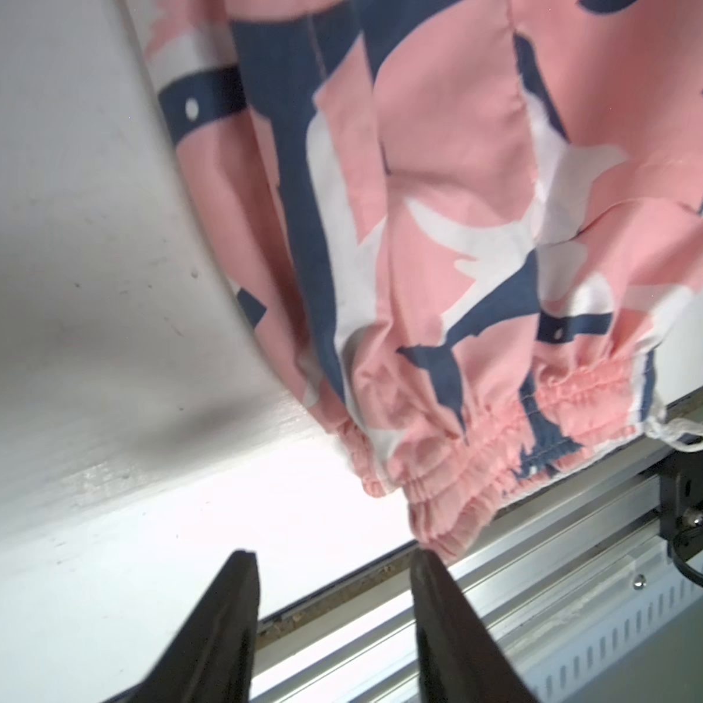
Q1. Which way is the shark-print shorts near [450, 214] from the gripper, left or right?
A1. right

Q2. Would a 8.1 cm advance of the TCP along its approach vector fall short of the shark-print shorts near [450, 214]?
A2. no

